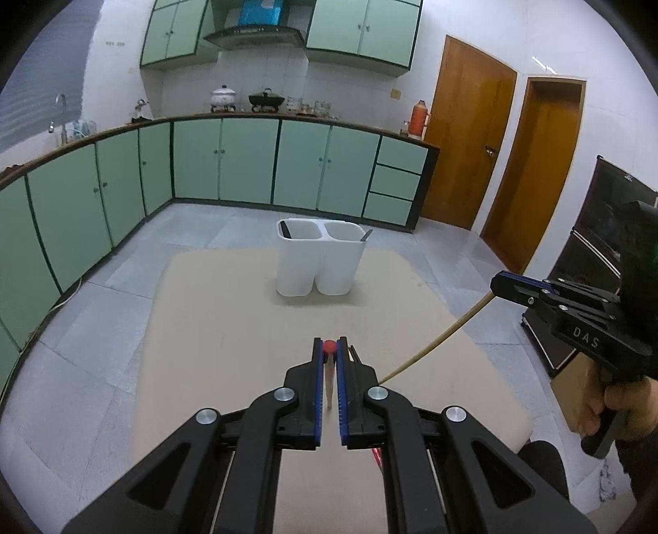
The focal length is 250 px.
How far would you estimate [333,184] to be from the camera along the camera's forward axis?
182.5 centimetres

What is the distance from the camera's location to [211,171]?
1.745 m

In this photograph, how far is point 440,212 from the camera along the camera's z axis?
96.88 inches

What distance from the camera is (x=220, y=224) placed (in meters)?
1.682

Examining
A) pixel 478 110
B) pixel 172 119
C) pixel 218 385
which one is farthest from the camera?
pixel 478 110

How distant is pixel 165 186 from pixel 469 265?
8.511 feet

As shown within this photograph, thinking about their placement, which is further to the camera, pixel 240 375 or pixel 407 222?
pixel 407 222

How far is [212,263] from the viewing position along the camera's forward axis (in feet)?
1.594

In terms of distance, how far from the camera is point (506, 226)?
217.3 cm

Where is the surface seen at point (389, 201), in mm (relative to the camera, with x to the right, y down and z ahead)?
(481, -619, 1888)

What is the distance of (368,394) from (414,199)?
79.85 inches

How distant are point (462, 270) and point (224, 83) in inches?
105.59

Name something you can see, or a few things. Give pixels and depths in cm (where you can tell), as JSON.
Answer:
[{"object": "grey tiled floor", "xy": [103, 296]}, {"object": "beige table", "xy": [214, 329], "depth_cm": 35.9}, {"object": "white two-compartment utensil holder", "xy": [318, 263], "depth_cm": 42.5}, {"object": "red-ended chopstick", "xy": [329, 347]}]

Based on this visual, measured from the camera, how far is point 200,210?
1.826 m

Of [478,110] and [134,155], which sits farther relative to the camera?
[478,110]

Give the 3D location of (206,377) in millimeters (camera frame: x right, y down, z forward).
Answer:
(-164, 131, 292)

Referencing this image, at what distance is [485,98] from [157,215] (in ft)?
10.524

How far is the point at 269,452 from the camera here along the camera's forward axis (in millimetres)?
53
